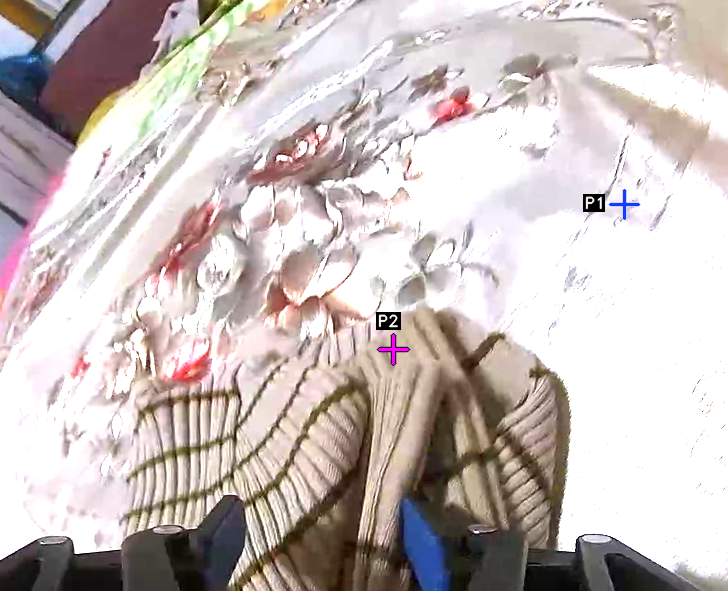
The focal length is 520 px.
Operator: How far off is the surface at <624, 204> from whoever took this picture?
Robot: The surface at <624, 204> lies at roughly 7.6 in from the camera.
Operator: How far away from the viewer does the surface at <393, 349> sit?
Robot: The camera sees the surface at <393, 349> at a depth of 7.9 in.
